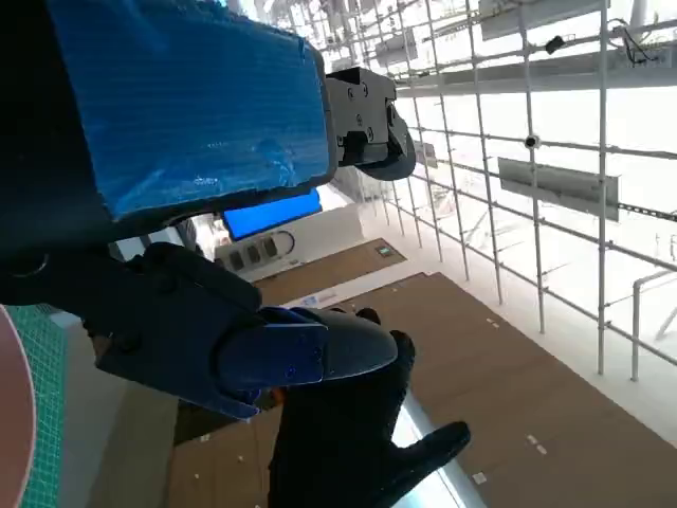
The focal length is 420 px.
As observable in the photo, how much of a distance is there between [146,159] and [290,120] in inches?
0.99

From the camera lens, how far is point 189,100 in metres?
0.054

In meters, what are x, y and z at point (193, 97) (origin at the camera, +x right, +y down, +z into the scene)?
(-0.019, -0.021, 0.054)

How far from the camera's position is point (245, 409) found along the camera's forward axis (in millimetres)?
81

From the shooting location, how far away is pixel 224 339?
7.6 centimetres

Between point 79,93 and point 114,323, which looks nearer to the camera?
point 79,93

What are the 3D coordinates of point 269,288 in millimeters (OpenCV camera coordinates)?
(-655, 305, 4013)

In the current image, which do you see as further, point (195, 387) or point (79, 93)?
point (195, 387)

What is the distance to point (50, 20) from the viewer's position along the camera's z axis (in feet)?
0.149

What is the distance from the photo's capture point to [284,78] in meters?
0.066

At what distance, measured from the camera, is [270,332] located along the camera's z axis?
77mm

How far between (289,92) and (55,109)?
0.033 m

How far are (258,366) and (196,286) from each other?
0.060ft

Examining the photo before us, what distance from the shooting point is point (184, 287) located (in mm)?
73

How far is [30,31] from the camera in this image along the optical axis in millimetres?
45

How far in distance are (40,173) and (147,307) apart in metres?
0.028
